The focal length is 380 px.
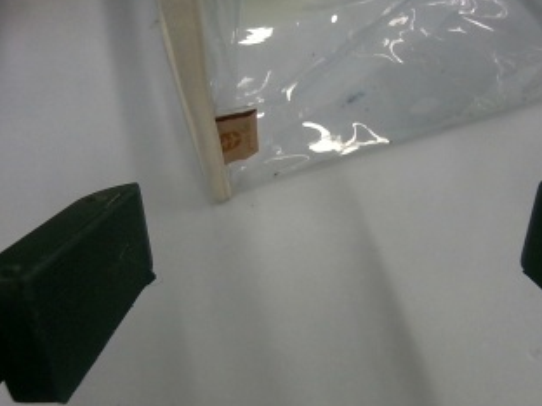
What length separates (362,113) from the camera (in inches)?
8.06

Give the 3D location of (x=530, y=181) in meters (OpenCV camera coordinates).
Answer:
(0.132, -0.011, 0.179)

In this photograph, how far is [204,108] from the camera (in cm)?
13.6

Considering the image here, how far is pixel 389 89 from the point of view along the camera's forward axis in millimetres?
208

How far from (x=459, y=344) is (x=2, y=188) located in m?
0.247

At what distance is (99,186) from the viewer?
212 mm

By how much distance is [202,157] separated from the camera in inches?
6.37

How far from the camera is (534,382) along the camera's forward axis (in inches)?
5.90

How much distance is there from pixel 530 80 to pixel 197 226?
20.0 cm

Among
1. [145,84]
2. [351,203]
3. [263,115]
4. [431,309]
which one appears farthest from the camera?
[145,84]

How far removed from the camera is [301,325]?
6.77 inches

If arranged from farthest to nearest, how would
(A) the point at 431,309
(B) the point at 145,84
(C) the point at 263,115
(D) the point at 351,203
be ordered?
1. (B) the point at 145,84
2. (C) the point at 263,115
3. (D) the point at 351,203
4. (A) the point at 431,309

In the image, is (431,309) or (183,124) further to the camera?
(183,124)

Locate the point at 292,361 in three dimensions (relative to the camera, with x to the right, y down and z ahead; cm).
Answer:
(1.0, 7.1, 16.7)

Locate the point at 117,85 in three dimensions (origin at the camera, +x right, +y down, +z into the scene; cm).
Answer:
(-9.1, -7.0, 23.4)

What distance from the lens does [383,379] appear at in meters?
0.159

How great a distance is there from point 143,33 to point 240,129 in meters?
0.136

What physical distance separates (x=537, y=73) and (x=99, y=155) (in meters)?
0.250

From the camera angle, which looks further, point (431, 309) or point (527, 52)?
point (527, 52)

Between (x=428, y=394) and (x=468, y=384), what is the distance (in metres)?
0.018

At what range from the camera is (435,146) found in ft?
0.634

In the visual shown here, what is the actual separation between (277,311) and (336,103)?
0.116m

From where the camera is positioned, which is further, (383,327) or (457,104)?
(457,104)
